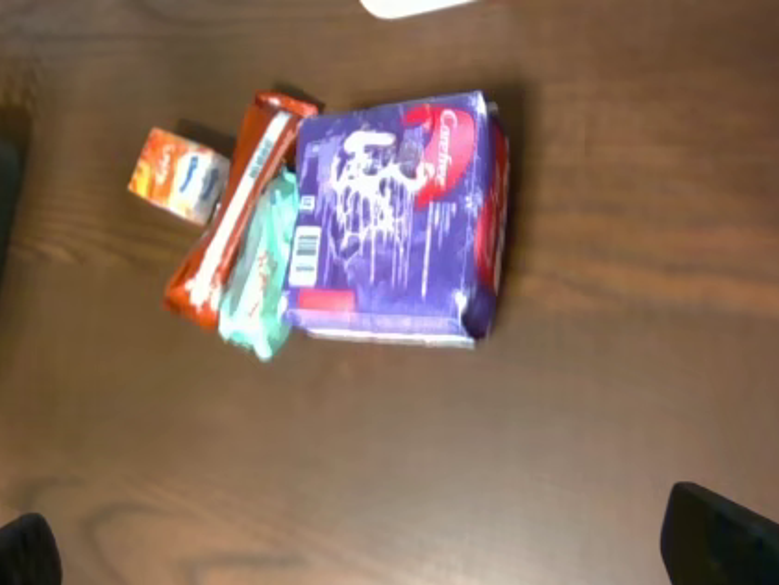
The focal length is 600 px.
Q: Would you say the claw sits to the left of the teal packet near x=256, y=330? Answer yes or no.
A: No.
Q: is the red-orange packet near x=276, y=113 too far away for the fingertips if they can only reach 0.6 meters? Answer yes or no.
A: No.
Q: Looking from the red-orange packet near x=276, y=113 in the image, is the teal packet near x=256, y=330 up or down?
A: Down.
